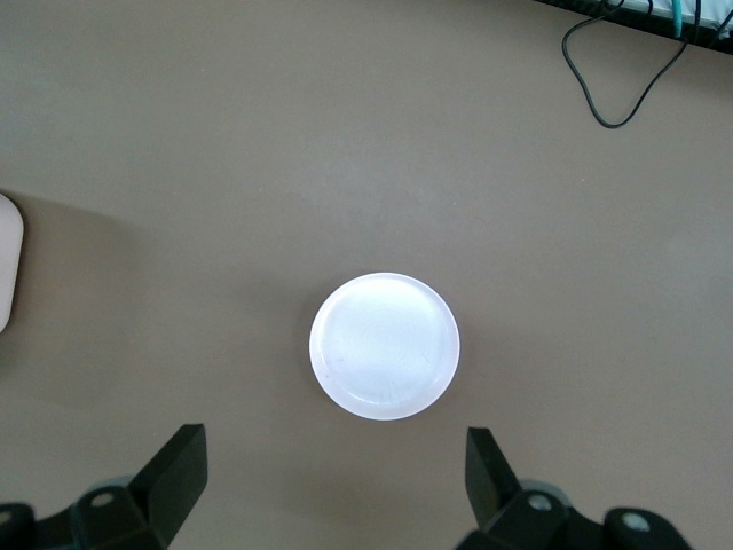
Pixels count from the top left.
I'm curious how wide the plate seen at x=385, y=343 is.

18.4 centimeters

